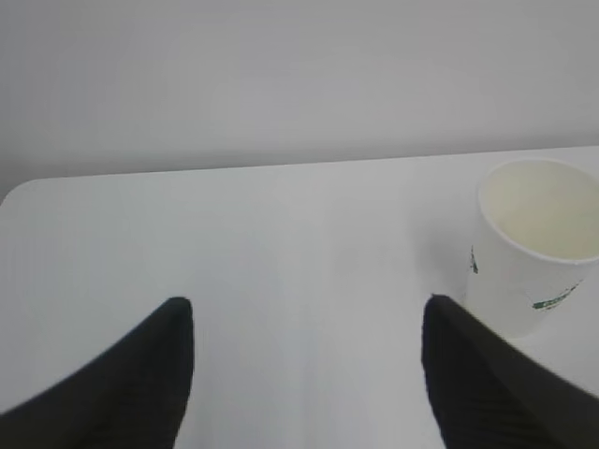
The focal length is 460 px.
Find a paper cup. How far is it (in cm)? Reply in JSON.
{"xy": [544, 259], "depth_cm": 25.7}
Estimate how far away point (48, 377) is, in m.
0.35
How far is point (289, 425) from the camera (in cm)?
31.6
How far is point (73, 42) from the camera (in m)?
0.41
